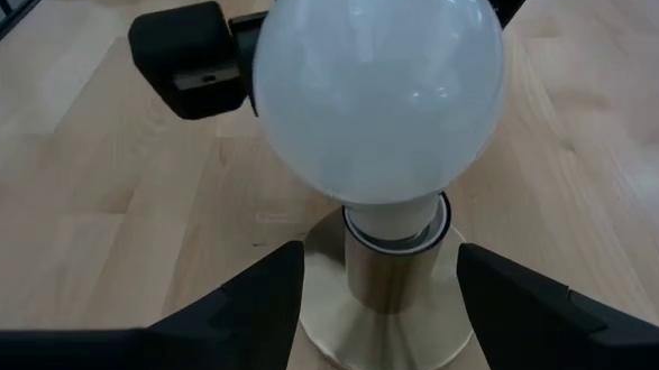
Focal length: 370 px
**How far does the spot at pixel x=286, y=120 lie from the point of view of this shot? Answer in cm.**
Roughly 9.4 cm

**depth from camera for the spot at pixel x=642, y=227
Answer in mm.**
Roughly 207 mm

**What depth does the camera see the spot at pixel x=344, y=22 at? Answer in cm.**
Roughly 8.2 cm

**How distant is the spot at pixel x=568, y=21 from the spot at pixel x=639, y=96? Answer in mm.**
Roughly 113 mm

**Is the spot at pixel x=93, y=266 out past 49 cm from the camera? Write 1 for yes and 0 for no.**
0

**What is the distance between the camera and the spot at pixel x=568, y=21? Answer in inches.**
Roughly 13.5 in

